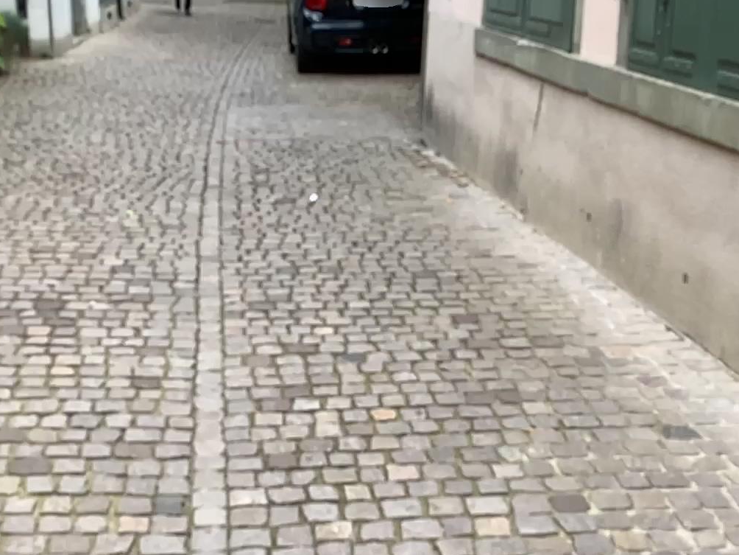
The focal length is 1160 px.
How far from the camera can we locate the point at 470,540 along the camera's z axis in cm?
284

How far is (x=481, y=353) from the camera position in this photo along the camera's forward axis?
4105mm

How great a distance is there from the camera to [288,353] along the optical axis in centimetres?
408

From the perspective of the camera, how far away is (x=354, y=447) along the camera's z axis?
11.0 feet

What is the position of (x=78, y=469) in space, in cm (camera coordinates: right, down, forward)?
(-81, 53, 317)

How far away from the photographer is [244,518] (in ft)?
9.68

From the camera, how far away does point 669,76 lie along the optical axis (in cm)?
432

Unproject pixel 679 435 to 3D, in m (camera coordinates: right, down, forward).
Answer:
(0.90, 0.46, 3.43)

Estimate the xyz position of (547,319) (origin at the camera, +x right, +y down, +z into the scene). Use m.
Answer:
(0.68, 0.16, 4.48)

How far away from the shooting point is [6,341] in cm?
410

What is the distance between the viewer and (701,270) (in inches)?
162

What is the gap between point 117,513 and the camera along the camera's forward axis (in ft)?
9.66
